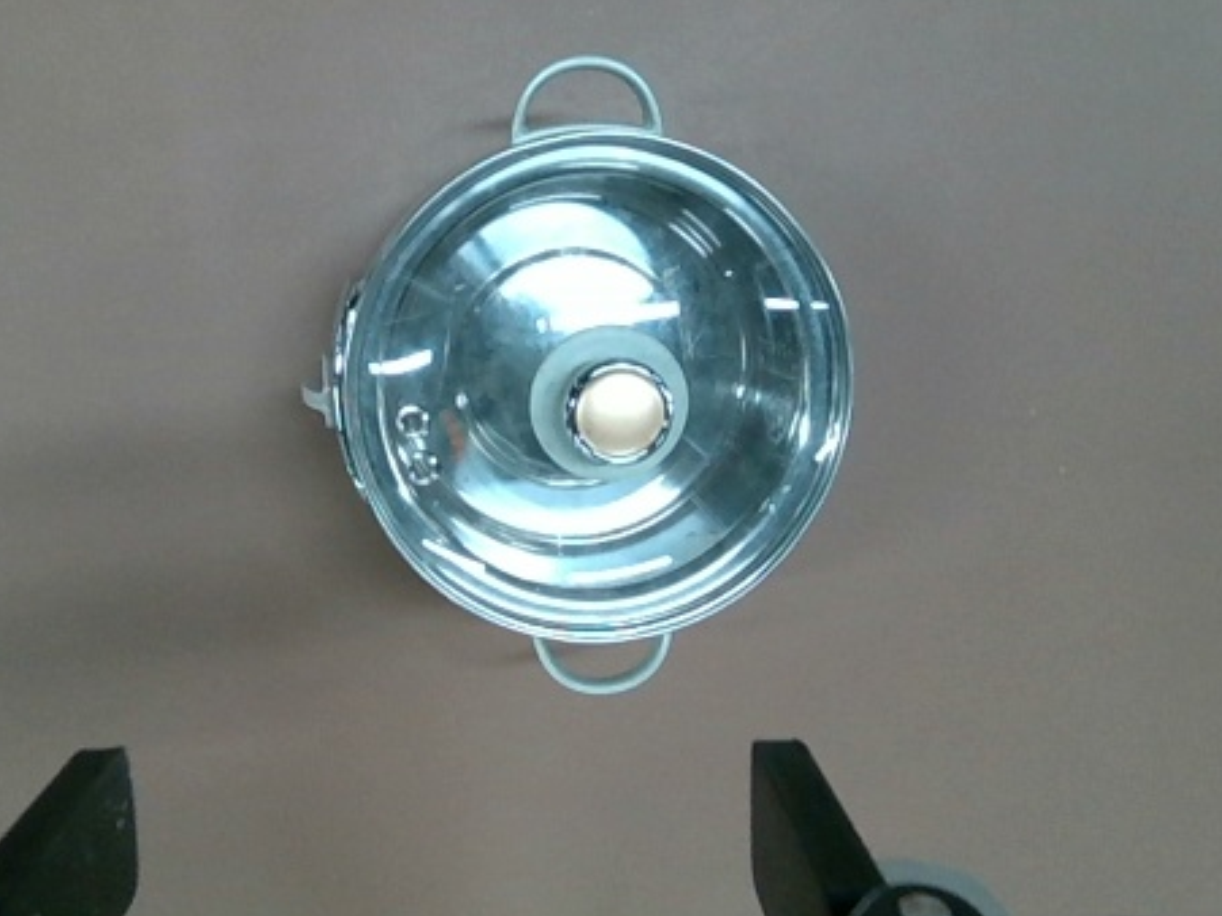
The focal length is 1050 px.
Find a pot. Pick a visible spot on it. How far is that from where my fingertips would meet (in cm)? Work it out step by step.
Where the fingertips would meet: pixel (444, 762), depth ≈ 16.4 cm
Pot: pixel (581, 397), depth ≈ 44.1 cm
Ahead = object depth - fingertip depth = 44.1 - 16.4 = 27.7 cm
Right of the fingertips ≈ 3.9 cm
Down from the fingertips ≈ -5.3 cm
Straight-line distance = √(ahead² + right² + down²) = √(27.7² + 3.9² + (-5.3)²) = 28.5 cm
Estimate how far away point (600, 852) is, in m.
0.659
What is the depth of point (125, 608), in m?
0.617
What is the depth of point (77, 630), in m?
0.616
